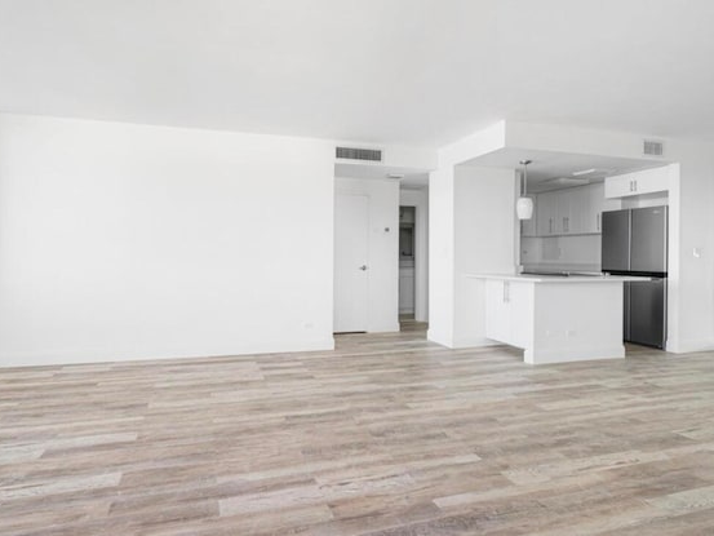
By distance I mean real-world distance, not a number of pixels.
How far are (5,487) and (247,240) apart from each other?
11.8ft

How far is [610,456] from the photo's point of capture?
8.89 feet

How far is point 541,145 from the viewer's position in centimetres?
512

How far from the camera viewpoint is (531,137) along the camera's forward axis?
5061 mm

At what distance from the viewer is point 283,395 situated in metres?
3.80

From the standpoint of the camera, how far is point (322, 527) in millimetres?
1925

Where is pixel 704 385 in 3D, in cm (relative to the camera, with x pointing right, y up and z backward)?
(328, -111, -435)

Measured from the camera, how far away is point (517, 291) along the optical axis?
5.50 metres

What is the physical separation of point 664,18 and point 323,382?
146 inches

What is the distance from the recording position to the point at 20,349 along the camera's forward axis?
4.72m

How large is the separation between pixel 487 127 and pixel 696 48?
2168mm

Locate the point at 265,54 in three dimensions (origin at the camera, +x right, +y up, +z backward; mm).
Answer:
(-685, 1588, -3319)

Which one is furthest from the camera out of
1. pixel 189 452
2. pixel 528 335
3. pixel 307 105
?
pixel 528 335

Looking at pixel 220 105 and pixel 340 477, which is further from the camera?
pixel 220 105

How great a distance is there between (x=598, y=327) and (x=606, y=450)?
301 cm

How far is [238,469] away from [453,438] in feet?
4.48

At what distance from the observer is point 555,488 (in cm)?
231

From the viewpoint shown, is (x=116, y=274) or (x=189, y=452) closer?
(x=189, y=452)

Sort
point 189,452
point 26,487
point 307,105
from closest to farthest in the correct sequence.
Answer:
point 26,487 < point 189,452 < point 307,105

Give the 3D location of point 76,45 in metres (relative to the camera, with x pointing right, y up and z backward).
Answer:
(-2.02, 1.60, -3.16)

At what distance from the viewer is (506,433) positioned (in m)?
3.03

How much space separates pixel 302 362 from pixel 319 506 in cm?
302

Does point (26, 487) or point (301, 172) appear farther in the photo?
point (301, 172)
